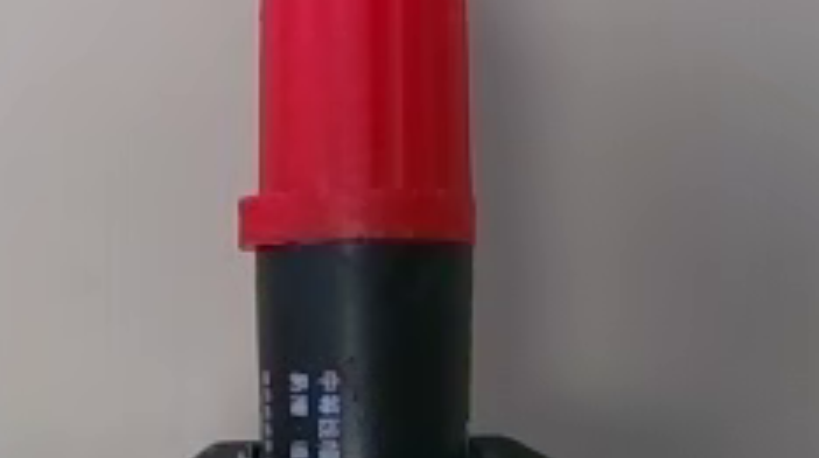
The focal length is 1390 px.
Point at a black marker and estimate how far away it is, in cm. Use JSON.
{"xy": [358, 26], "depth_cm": 10.8}
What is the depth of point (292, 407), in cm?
11.1
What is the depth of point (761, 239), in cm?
14.6
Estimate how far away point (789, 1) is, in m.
0.145
